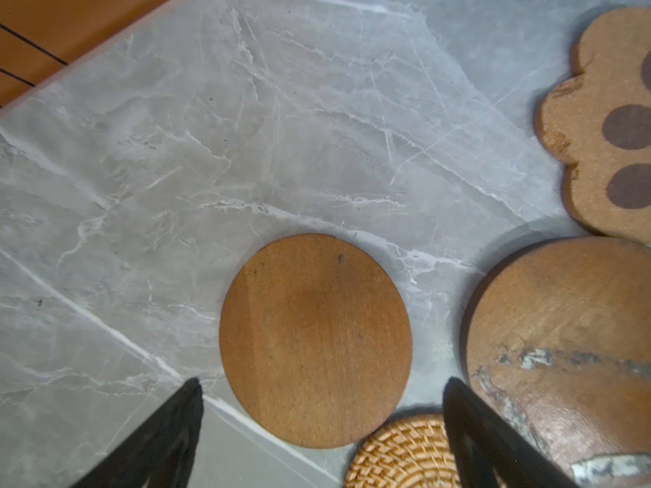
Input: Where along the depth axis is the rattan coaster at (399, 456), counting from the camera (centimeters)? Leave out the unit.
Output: 15.0
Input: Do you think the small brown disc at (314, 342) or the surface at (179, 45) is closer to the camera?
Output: small brown disc at (314, 342)
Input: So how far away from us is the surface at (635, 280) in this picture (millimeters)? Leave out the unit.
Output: 127
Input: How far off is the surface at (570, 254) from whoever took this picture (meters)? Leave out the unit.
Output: 0.131
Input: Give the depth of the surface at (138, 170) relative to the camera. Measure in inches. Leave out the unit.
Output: 7.2
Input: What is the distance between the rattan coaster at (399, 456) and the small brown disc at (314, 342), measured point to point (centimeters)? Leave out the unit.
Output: 7.3
